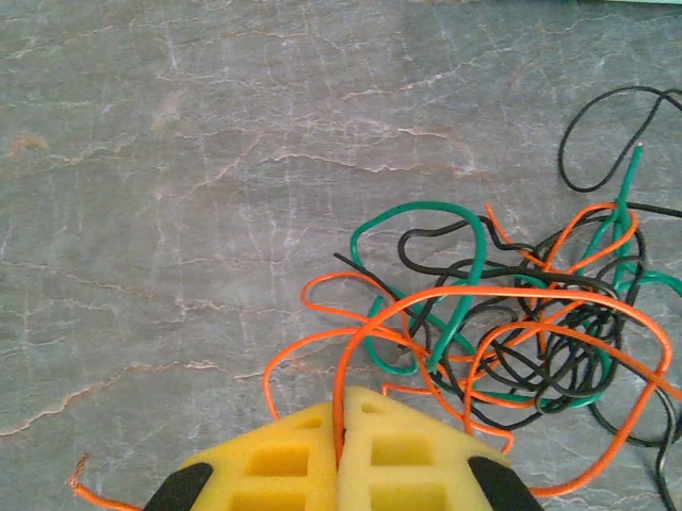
Query: In this picture, how far from the camera is pixel x=112, y=456?
Result: approx. 18.1 centimetres
Query: Estimate the distance between the camera and pixel x=611, y=122.
Result: approx. 20.6 centimetres
Query: is pixel x=144, y=402 closer than 13 centimetres to the camera
Result: no
Query: What distance is there between pixel x=122, y=479 and pixel x=128, y=244?
Result: approx. 10.5 centimetres
Query: What distance is pixel x=216, y=455 from the camera at?
Result: approx. 6.7 centimetres
